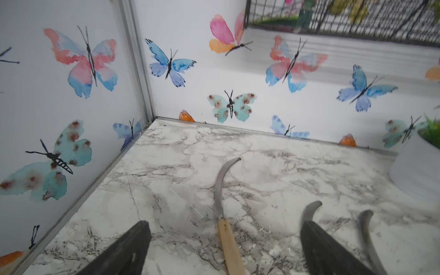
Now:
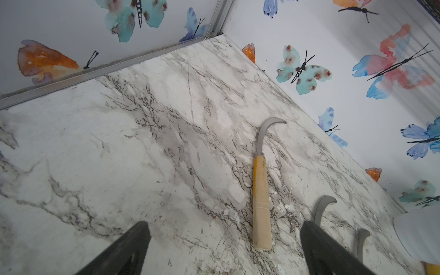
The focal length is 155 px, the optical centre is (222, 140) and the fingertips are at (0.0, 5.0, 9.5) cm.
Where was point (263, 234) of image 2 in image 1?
out of view
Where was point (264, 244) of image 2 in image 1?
out of view
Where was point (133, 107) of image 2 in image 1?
[76, 266]
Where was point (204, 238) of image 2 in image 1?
out of view
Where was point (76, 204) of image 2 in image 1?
out of view
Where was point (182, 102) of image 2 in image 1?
[128, 219]
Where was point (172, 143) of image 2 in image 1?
out of view
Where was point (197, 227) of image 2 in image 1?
out of view
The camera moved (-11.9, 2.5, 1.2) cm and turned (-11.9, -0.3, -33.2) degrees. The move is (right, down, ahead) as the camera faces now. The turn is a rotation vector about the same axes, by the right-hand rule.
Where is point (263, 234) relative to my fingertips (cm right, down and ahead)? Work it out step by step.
Same point in image 1: out of view, so can't triangulate
Depth ≈ 19.4 cm
Right of the camera ≈ 5.2 cm
Down from the camera ≈ 11.1 cm
Offset = (right, down, depth) - fingertips = (5.2, 11.1, 19.4) - (0.0, 5.0, 9.5) = (5.2, 6.1, 9.9) cm
Is that point where the fingertips would close? no
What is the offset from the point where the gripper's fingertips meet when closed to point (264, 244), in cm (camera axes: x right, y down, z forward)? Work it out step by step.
Same point in image 1: out of view, so can't triangulate
Depth ≈ 18.9 cm
Right of the camera ≈ 5.1 cm
Down from the camera ≈ 11.9 cm
Offset = (right, down, depth) - fingertips = (5.1, 11.9, 18.9) - (0.0, 5.0, 9.5) = (5.1, 6.9, 9.4) cm
Is that point where the fingertips would close? no
